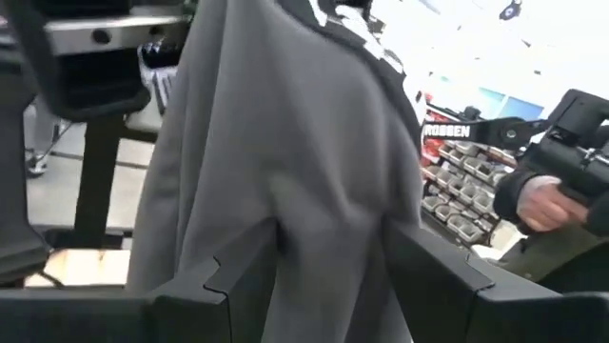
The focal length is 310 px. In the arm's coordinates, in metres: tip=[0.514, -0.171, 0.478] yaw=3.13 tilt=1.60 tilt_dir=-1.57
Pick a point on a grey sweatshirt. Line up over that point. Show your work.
Grey sweatshirt: at (276, 144)
Going straight down, the gripper lands at: (335, 228)
Error right in the image ≈ -0.029 m
Error up in the image ≈ -0.002 m
Image right, in the arm's axes = (cos(yaw), sin(yaw)) = (cos(3.13), sin(3.13)) = (-1.000, 0.012)
Image up, in the arm's axes = (-sin(yaw), cos(yaw)) = (-0.012, -1.000)
Move = error right · image right + error up · image up = -0.029 · (-1.000, 0.012) + (-0.002) · (-0.012, -1.000) = (0.029, 0.002) m
Target = tip + move = (0.514, -0.171) + (0.029, 0.002) = (0.543, -0.169) m
Distance to move = √(0.029² + 0.002²) = 0.029 m
Lined up before moving (within 0.02 m)? 0.029 ≥ 0.02, so no
